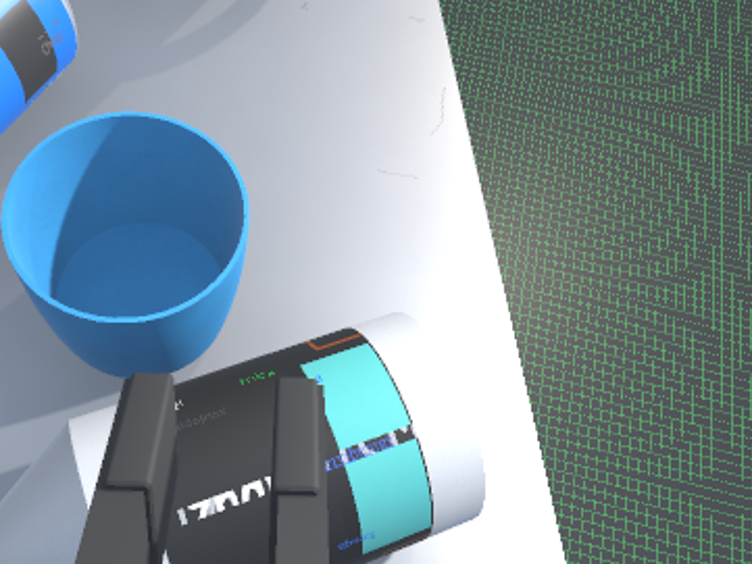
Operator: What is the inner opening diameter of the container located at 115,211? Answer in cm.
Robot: 6.3 centimetres.
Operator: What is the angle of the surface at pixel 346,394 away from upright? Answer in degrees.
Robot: 79 degrees.
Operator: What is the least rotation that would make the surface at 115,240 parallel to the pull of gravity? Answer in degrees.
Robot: 89 degrees.
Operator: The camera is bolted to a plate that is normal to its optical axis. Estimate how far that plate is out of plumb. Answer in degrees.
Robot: 62 degrees.
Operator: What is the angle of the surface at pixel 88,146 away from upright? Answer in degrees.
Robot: 1 degree.
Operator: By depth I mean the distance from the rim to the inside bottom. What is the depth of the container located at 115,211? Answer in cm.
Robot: 5.4 centimetres.
